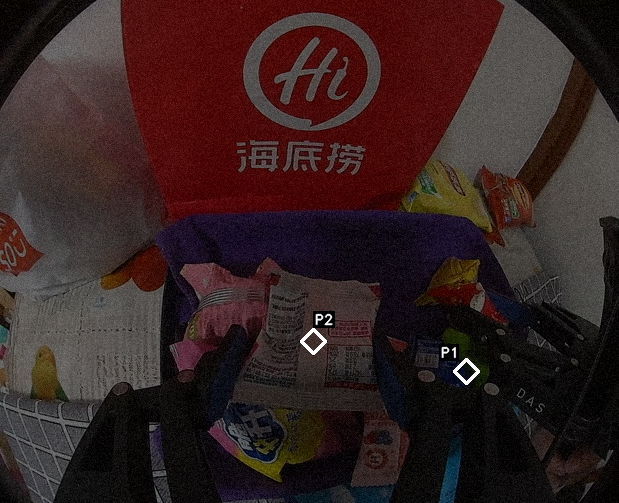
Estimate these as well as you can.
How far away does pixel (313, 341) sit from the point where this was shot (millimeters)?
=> 105
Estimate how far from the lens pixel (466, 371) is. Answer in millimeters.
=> 147
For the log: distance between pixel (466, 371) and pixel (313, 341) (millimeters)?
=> 143
